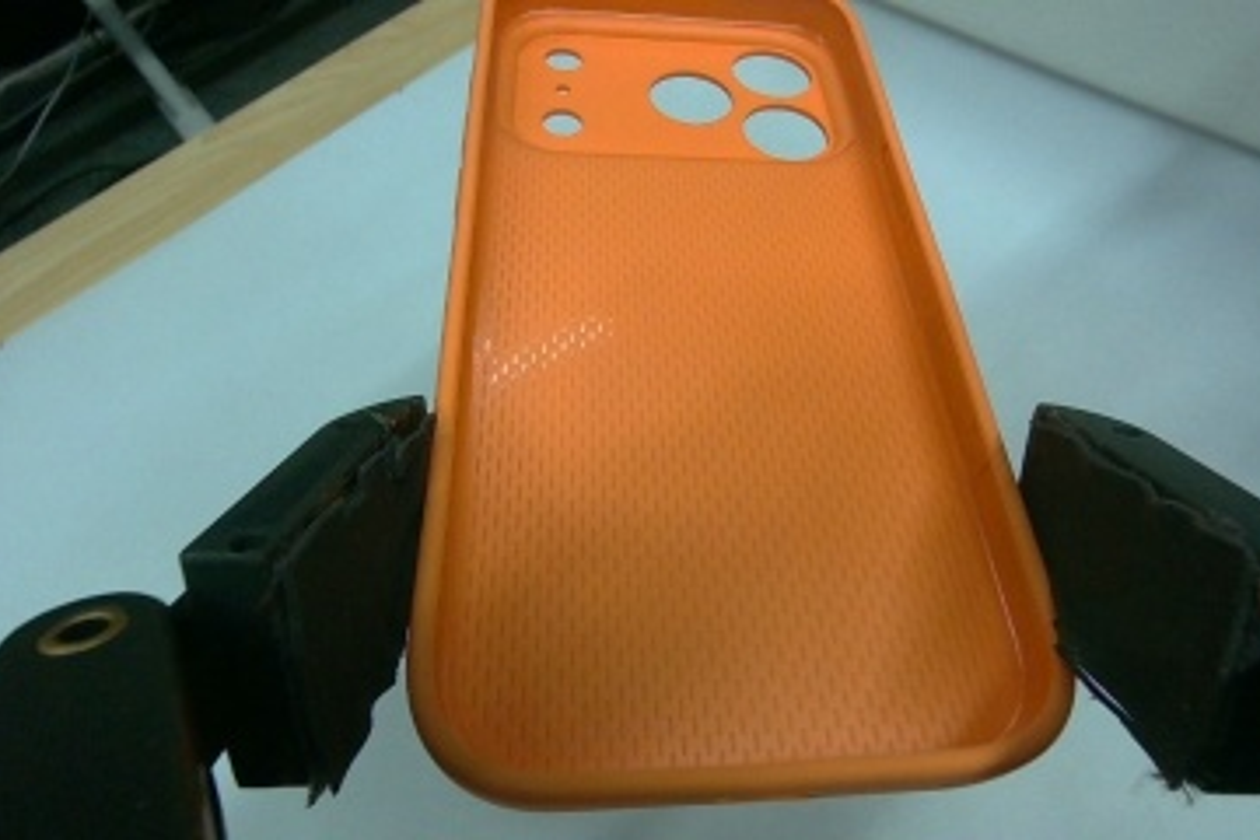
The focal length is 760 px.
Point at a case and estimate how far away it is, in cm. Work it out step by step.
Position in the image: (719, 435)
Endpoints: (439, 404), (988, 404)
Apparent size = 988 - 439 = 549 px
Real size ≈ 6.9 cm
Depth = focal length * real size / apparent size = 760 * 6.9 / 549 = 9.6 cm
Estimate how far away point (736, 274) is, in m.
0.115
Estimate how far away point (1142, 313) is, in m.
0.236
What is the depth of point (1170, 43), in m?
0.256
